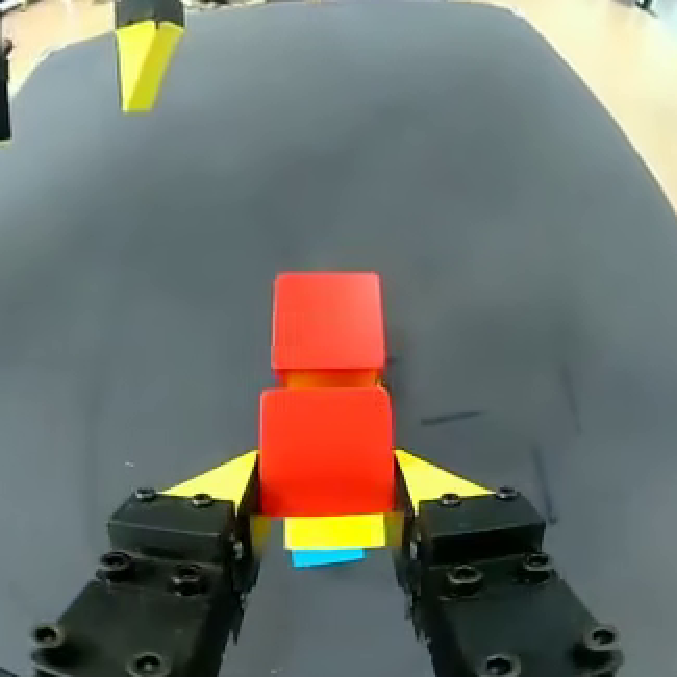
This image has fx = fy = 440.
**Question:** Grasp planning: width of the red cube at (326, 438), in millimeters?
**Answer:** I'd say 30 mm.

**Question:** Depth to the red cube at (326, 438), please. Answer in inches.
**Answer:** The red cube at (326, 438) sits about 3.7 in away.

